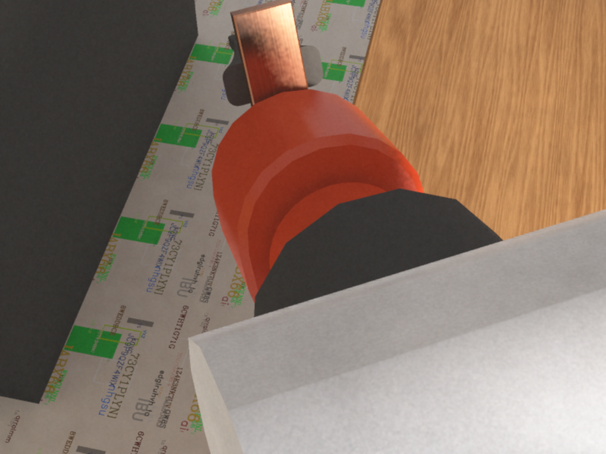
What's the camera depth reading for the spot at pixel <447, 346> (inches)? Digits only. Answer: 7
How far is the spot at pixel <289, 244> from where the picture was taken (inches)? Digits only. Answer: 10
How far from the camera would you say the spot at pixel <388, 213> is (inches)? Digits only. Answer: 9
